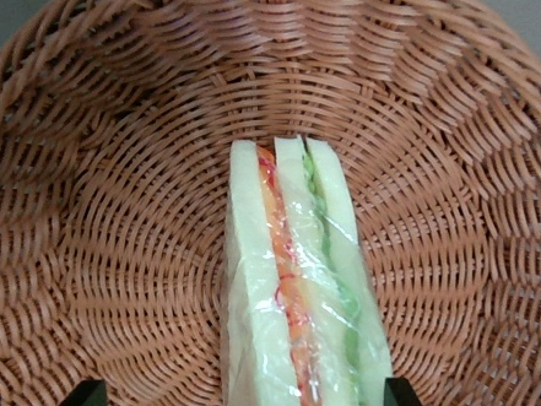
front-most of the sandwich @ (302, 335), the basket weave @ (95, 237): The sandwich.
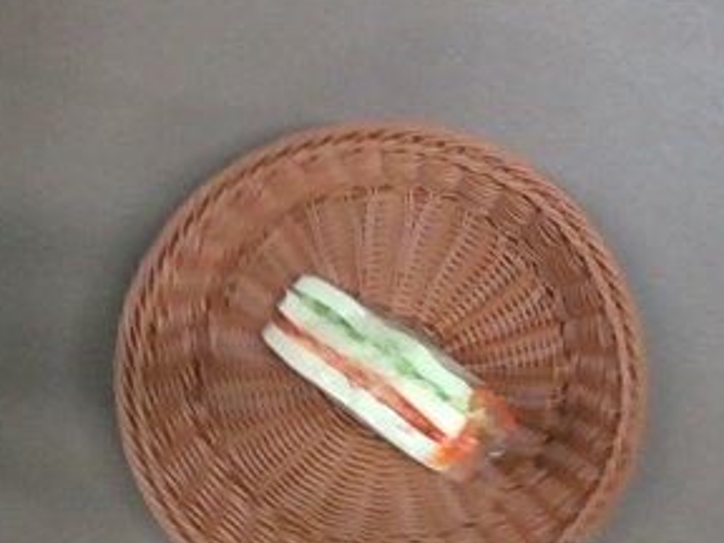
front-most of the sandwich @ (385, 373), the basket @ (209, 478): The sandwich.
